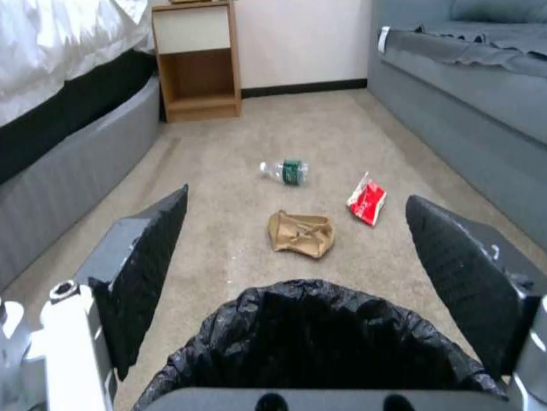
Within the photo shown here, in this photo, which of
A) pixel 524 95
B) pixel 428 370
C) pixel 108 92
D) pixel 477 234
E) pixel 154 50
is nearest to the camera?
pixel 477 234

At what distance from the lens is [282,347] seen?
9.56 inches

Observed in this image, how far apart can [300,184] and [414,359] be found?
2.564 feet

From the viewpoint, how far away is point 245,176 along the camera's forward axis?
1051 mm

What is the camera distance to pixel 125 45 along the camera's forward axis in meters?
1.166

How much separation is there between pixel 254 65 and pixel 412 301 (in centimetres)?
150.6

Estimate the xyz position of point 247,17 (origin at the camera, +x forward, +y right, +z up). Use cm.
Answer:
(170.1, -15.5, 84.2)

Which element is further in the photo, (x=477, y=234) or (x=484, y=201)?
(x=484, y=201)

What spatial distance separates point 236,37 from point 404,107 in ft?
3.199

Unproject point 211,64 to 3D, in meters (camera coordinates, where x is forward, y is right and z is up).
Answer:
(1.741, -0.376, 0.647)

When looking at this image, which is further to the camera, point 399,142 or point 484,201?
point 399,142

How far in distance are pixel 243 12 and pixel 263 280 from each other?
143.6 centimetres

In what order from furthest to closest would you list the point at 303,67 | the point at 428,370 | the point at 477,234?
1. the point at 303,67
2. the point at 428,370
3. the point at 477,234

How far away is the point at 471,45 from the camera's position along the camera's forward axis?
85.7cm

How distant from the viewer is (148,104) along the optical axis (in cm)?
127.3

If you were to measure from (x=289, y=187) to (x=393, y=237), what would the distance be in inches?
14.34

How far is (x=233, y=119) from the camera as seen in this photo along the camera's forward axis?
5.088 ft

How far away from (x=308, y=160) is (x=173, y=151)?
597mm

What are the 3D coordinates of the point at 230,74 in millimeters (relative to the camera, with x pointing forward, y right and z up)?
(1772, -266, 609)

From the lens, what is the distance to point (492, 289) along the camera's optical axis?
3.45 inches

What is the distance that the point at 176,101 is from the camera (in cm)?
161.9

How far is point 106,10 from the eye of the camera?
3.358 feet

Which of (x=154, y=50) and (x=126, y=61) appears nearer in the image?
(x=126, y=61)
